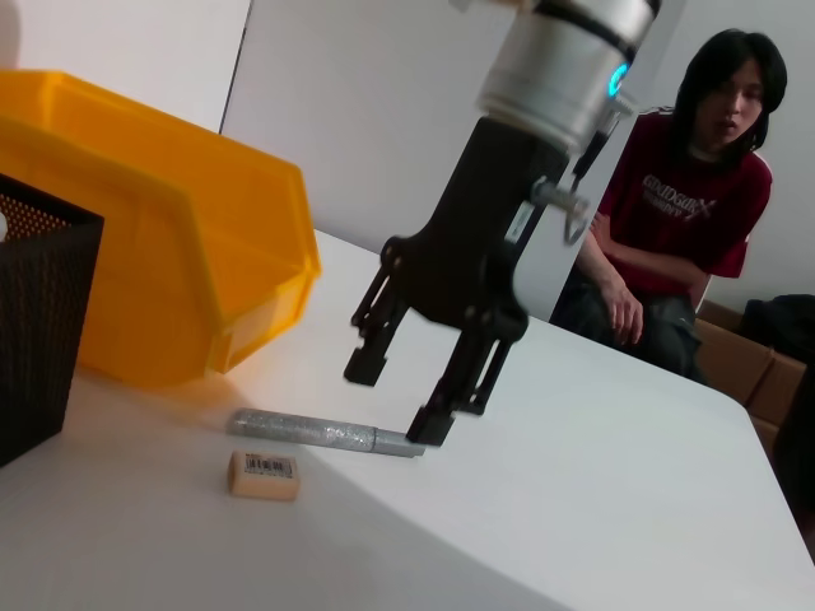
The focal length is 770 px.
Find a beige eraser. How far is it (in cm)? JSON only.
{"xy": [262, 474], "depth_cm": 37.1}
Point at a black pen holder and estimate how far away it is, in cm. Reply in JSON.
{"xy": [32, 330], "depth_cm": 31.6}
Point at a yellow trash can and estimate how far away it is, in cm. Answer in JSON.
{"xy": [166, 267], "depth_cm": 39.0}
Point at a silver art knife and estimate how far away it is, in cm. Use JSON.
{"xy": [306, 429], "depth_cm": 42.7}
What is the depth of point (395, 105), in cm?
80.1
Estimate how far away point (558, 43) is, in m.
0.316
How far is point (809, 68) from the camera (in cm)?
252.9
